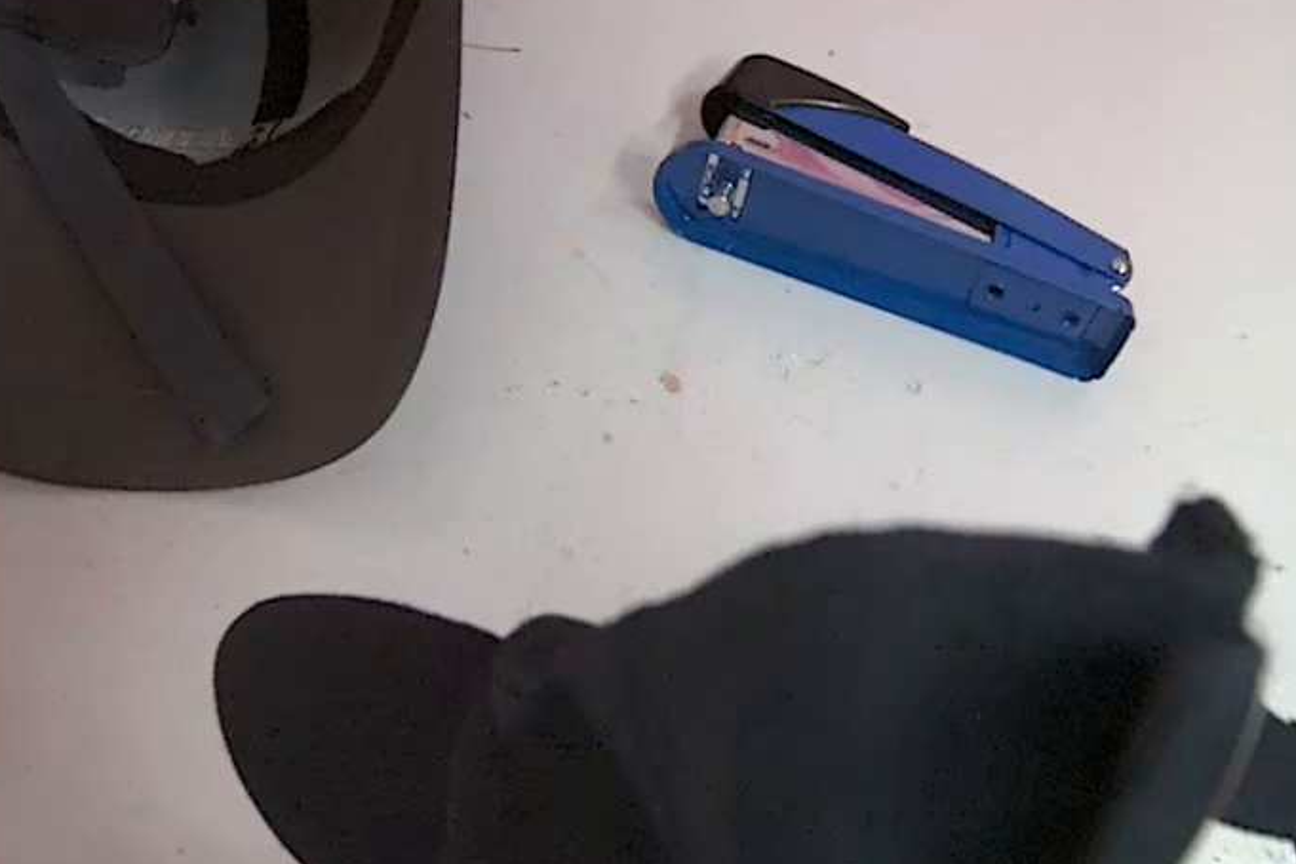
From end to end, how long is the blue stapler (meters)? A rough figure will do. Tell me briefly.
I'd put the blue stapler at 0.15m.
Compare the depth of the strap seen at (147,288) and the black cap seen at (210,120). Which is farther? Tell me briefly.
The black cap is deeper.
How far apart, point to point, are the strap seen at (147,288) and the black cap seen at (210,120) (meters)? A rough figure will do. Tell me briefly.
0.08m or so.
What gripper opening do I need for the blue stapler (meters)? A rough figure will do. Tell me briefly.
Approximately 0.05m.
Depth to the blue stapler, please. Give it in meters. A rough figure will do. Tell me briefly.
About 0.40m.
